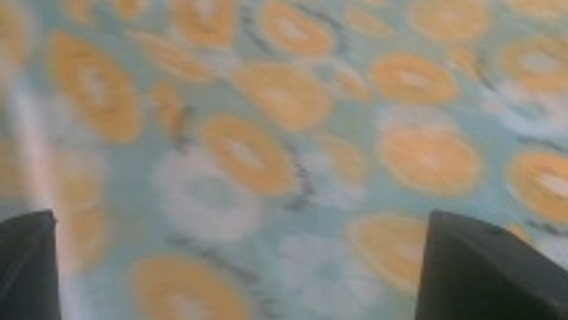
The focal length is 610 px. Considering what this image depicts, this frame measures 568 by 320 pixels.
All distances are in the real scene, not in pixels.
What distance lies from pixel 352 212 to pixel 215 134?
7.6cm

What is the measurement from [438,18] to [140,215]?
0.231 metres

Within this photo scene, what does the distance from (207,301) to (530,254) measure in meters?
0.152

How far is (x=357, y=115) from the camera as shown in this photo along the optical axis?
0.324m

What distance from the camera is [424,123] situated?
0.325 m

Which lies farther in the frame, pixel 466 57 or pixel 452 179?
pixel 466 57

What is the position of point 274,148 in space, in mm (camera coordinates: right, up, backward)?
(-6, 5, -296)

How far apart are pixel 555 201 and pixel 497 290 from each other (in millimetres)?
225

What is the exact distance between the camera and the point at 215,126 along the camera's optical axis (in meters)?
0.300

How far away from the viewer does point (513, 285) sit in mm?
82

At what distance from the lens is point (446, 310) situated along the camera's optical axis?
0.315 feet

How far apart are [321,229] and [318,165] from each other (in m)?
0.046

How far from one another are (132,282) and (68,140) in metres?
0.081

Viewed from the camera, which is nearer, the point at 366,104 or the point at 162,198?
the point at 162,198

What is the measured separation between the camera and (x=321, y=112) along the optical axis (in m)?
0.323

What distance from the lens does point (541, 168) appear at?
1.009 feet

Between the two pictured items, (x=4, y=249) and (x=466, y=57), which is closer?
(x=4, y=249)

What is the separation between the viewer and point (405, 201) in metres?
0.281

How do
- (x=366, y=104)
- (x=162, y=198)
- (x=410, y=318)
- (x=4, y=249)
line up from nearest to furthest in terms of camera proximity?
1. (x=4, y=249)
2. (x=410, y=318)
3. (x=162, y=198)
4. (x=366, y=104)

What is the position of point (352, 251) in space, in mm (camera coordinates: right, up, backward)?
(26, -37, -245)

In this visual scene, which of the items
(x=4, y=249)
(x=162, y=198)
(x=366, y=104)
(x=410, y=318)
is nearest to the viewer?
(x=4, y=249)

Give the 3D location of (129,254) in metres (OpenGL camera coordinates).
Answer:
(-0.063, -0.038, -0.239)

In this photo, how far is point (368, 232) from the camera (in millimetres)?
258
